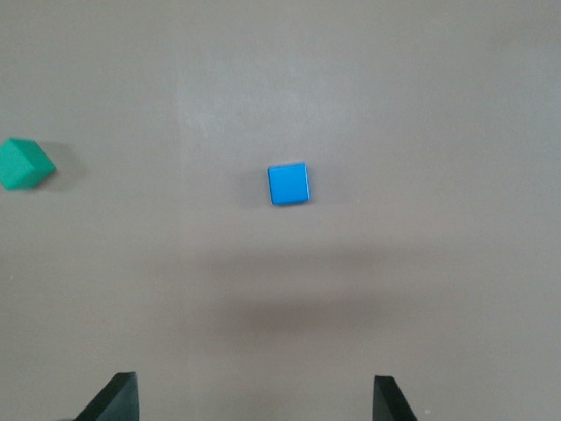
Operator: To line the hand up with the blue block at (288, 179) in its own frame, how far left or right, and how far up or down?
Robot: Right 18 millimeters, then up 93 millimeters
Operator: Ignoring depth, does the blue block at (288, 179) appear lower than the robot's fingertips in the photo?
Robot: No
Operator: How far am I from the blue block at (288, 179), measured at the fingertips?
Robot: Around 377 millimeters
